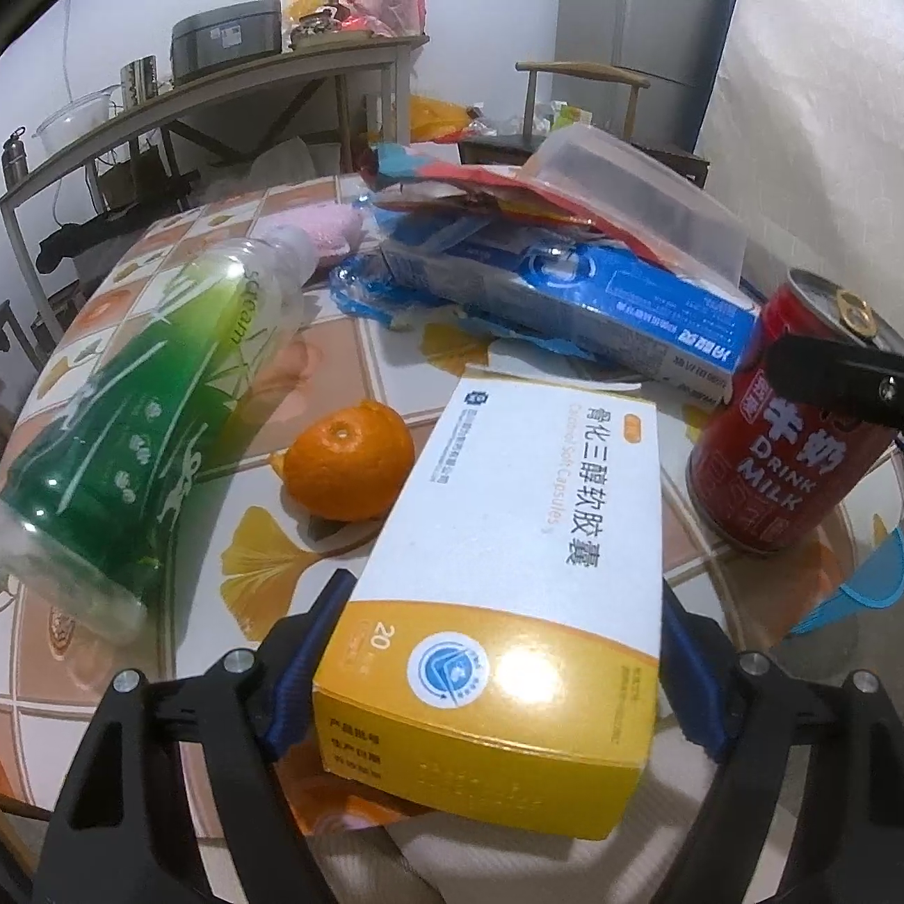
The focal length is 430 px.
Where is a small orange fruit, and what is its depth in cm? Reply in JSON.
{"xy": [345, 469], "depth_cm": 12.5}
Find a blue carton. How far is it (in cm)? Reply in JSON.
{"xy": [681, 331], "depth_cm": 17.3}
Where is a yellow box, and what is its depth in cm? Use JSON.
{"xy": [488, 670], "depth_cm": 7.9}
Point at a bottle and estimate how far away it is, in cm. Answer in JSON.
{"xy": [125, 481], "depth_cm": 9.2}
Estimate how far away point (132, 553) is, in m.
0.091
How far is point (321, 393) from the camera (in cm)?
18.7
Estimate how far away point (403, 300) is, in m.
0.230
